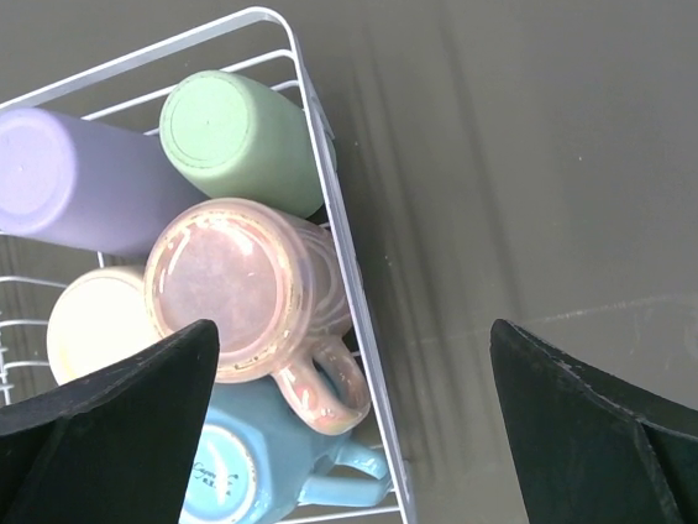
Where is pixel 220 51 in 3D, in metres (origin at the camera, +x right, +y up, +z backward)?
(-0.097, 0.160, -0.369)

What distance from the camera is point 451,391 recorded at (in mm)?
323

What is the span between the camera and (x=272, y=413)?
0.749 ft

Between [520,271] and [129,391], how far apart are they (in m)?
0.27

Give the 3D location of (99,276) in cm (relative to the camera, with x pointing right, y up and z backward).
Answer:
(-13.6, -0.8, -26.7)

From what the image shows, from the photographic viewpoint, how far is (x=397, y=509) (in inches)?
12.90

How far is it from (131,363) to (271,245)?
4.34 inches

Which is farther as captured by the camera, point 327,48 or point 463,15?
point 327,48

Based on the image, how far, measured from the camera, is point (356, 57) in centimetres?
34.2

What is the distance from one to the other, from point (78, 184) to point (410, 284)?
0.20 metres

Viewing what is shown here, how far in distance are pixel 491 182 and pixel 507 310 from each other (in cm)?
8.6

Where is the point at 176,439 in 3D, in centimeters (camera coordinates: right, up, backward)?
(-4.1, -4.2, -11.6)

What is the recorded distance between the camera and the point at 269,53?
1.117ft

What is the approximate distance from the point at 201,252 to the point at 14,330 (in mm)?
300

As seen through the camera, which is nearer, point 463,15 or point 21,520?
point 21,520

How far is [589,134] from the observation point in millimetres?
303

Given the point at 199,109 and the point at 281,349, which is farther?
the point at 199,109

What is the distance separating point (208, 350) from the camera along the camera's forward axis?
140 mm

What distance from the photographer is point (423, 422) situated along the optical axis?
0.33 metres

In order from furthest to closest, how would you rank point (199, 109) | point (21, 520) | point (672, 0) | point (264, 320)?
point (672, 0) → point (199, 109) → point (264, 320) → point (21, 520)

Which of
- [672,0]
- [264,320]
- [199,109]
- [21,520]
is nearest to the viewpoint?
[21,520]

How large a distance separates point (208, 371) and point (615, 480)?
105mm

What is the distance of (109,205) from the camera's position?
24.4cm
